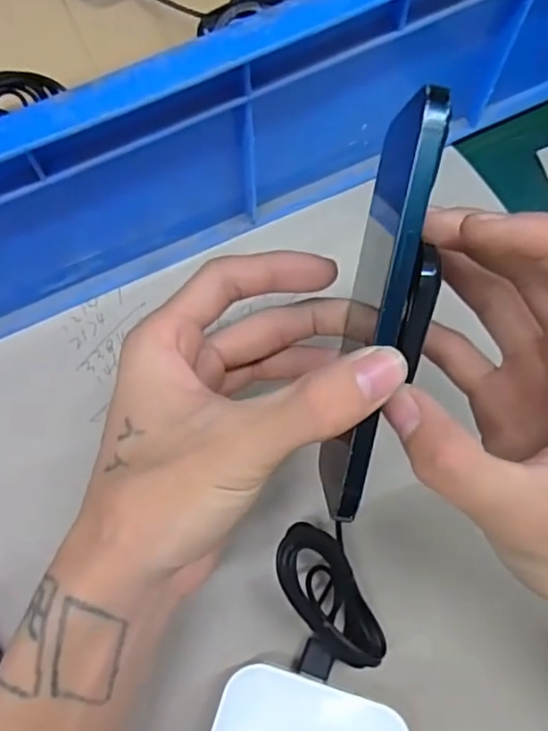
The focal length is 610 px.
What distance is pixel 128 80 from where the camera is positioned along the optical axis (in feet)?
0.783

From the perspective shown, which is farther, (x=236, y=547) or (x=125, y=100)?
(x=236, y=547)

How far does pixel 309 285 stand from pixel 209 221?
13.2cm

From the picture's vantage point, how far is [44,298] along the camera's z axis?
0.352 metres

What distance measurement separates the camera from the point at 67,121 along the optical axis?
0.234 m

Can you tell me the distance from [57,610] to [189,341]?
0.104m

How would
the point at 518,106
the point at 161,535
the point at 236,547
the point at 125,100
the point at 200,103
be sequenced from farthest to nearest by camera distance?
1. the point at 518,106
2. the point at 236,547
3. the point at 200,103
4. the point at 125,100
5. the point at 161,535

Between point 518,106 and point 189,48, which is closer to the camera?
point 189,48

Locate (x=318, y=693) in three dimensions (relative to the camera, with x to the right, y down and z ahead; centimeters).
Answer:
(2.0, 15.2, 27.1)

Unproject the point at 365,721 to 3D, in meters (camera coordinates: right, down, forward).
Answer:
(0.042, 0.163, 0.266)

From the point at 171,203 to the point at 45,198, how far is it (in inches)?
2.91

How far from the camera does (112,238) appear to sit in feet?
1.084

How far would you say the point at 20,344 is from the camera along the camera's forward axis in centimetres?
35.4

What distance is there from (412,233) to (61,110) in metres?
0.138

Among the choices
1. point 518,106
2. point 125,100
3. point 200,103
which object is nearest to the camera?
point 125,100

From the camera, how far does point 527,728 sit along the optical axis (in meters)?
0.284

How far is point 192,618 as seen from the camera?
0.303 m

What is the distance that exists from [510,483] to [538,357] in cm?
6.3

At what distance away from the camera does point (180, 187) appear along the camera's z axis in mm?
325

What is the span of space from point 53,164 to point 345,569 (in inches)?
8.70

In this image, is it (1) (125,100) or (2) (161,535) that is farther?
(1) (125,100)

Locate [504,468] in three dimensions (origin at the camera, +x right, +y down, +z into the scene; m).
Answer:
(0.073, 0.033, 0.192)

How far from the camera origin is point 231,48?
0.243 meters
